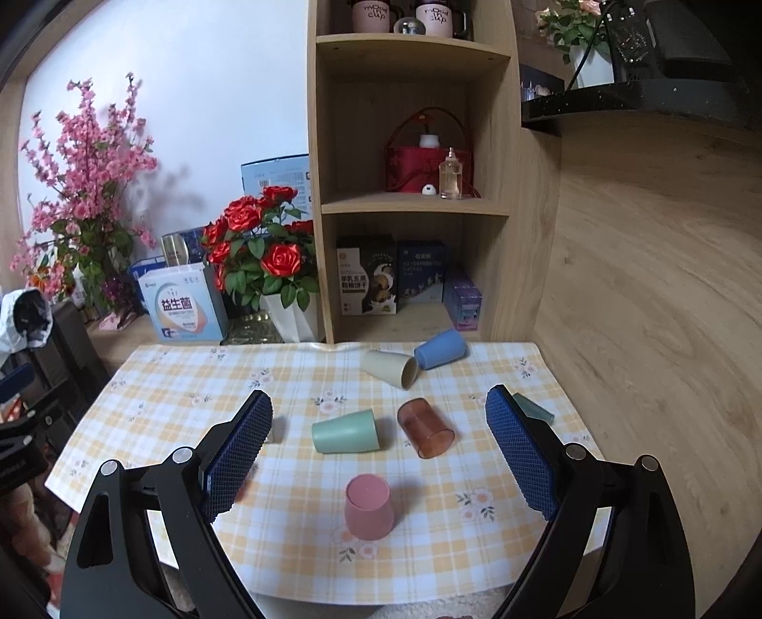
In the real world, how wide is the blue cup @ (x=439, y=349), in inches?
Best guess: 2.8 in.

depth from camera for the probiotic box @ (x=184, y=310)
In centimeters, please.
The camera is 76.4 cm from the probiotic box @ (x=184, y=310).

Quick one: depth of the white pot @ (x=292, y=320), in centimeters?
Roughly 70.4 cm from the viewpoint.

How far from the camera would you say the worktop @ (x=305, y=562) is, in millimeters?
The camera is 290 mm from the worktop @ (x=305, y=562).

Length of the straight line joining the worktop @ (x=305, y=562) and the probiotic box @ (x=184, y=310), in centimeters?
Around 77.1 cm, point to point.

